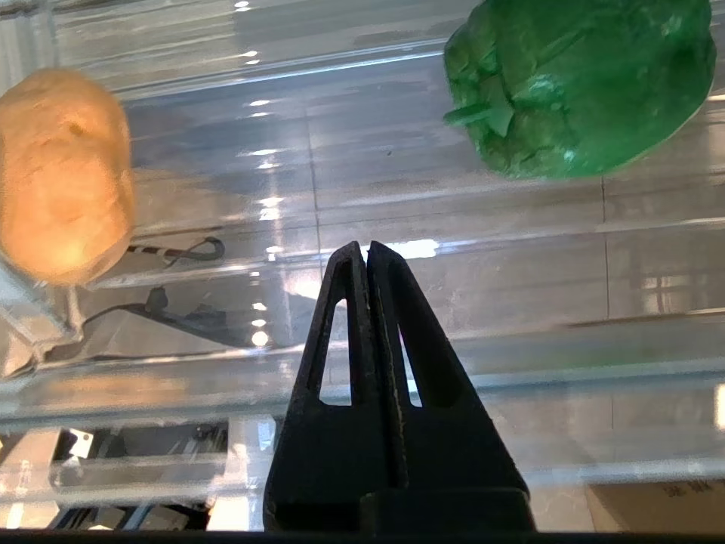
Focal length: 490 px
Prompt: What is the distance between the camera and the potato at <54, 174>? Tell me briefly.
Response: Depth: 0.187 m.

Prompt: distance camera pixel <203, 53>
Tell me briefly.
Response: The depth is 0.268 m.

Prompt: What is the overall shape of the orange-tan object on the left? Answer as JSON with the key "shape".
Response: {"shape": "oval"}

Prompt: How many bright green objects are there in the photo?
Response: There is one bright green object.

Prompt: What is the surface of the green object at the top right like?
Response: It is shiny and bumpy, with uneven folds.

